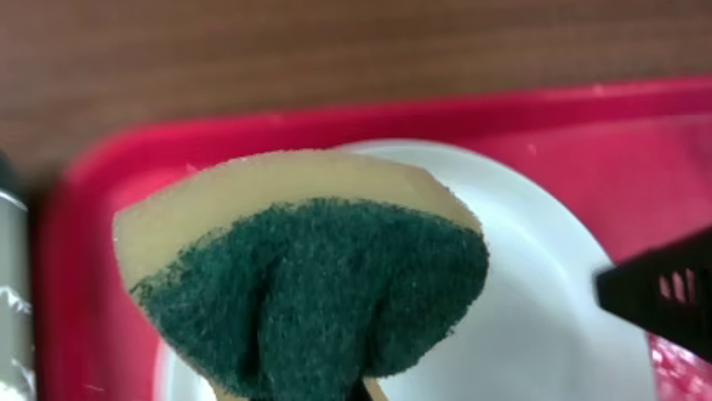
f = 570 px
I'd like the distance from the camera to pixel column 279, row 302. 7.7 centimeters
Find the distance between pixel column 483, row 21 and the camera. 28.7 centimeters
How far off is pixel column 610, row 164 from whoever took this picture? 27.8 centimeters
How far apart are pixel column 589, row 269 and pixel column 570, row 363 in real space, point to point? 4.2 centimeters
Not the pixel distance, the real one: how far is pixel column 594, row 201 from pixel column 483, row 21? 10.3 centimeters
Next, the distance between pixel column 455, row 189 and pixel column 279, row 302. 18.6 centimeters
